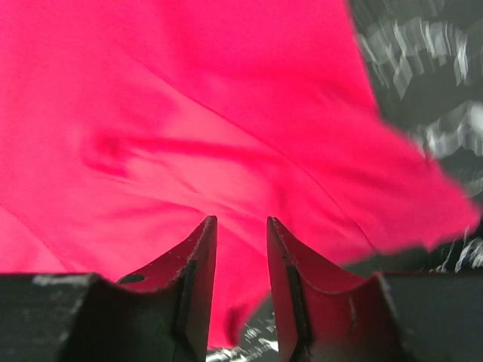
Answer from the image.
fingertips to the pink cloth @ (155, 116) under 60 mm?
No
